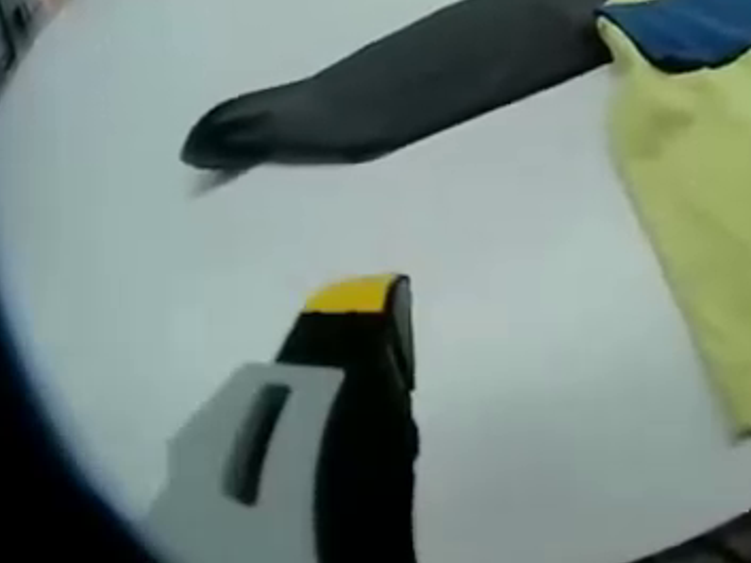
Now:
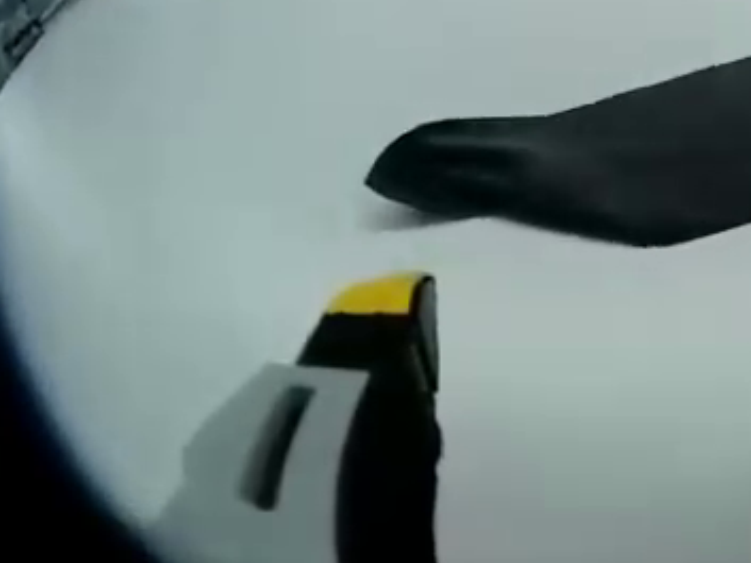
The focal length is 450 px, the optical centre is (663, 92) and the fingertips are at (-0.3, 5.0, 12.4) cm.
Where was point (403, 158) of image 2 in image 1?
[203, 134]
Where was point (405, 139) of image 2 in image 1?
[208, 118]
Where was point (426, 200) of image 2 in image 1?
[221, 162]
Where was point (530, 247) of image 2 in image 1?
[289, 182]
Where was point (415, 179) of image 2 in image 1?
[214, 148]
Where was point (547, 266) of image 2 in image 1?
[296, 192]
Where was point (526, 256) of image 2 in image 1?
[283, 187]
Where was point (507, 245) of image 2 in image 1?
[272, 184]
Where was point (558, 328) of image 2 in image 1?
[298, 235]
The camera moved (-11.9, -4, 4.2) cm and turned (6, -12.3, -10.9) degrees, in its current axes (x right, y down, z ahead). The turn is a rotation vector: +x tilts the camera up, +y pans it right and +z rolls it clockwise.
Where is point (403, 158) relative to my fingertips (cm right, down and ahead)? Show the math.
Match in image 1: (203, 134)
Lens distortion: too large to triangulate
Estimated depth ≈ 19.4 cm
Right of the camera ≈ -12.9 cm
Down from the camera ≈ 3.3 cm
Offset = (right, down, depth) - fingertips = (-12.9, 3.3, 19.4) - (-0.3, 5.0, 12.4) = (-12.6, -1.7, 7.0) cm
Is that point where the fingertips would close? no
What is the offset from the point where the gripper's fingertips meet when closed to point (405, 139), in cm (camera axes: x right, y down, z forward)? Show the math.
Match in image 1: (208, 118)
Lens distortion: too large to triangulate
Estimated depth ≈ 19.9 cm
Right of the camera ≈ -13.0 cm
Down from the camera ≈ 2.4 cm
Offset = (right, down, depth) - fingertips = (-13.0, 2.4, 19.9) - (-0.3, 5.0, 12.4) = (-12.7, -2.6, 7.5) cm
Is that point where the fingertips would close? no
